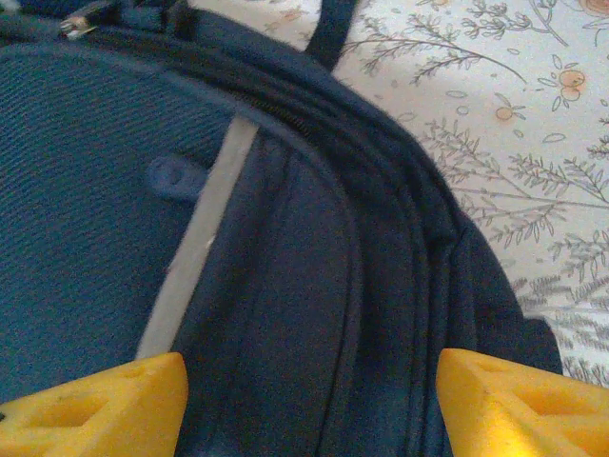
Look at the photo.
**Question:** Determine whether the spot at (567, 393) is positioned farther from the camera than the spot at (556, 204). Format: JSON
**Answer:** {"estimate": false}

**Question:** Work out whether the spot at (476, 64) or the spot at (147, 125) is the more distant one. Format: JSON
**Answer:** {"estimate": "spot at (476, 64)"}

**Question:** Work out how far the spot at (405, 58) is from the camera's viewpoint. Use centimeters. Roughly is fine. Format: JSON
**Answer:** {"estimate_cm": 23}

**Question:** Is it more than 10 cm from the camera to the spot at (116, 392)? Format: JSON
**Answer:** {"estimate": false}

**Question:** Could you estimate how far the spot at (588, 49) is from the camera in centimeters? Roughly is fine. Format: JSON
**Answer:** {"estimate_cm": 21}

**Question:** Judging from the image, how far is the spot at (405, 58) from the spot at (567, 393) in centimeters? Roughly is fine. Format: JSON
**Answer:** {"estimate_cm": 21}

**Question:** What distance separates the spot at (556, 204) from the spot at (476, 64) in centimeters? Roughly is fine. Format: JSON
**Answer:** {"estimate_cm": 9}

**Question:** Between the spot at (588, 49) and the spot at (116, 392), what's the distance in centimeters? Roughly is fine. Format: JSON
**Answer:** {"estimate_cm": 28}

